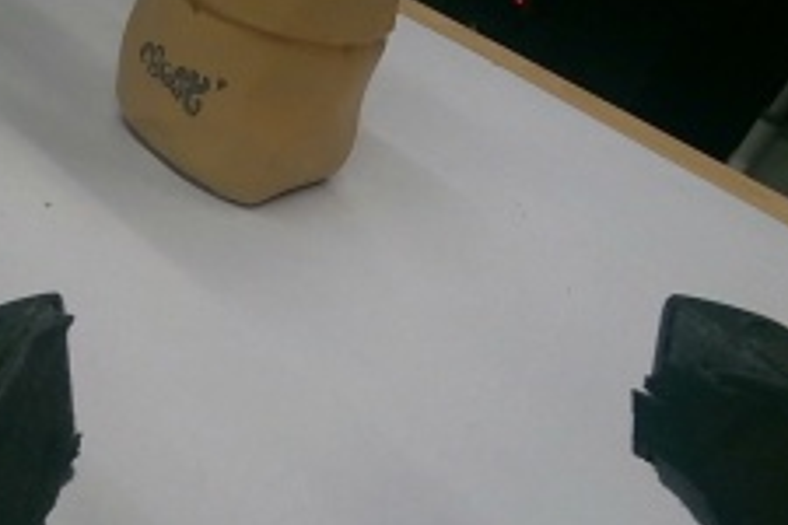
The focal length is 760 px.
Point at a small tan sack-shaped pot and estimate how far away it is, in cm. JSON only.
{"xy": [253, 40], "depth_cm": 21.6}
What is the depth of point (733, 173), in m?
0.442
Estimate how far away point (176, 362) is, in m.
0.188
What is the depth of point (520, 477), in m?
0.187
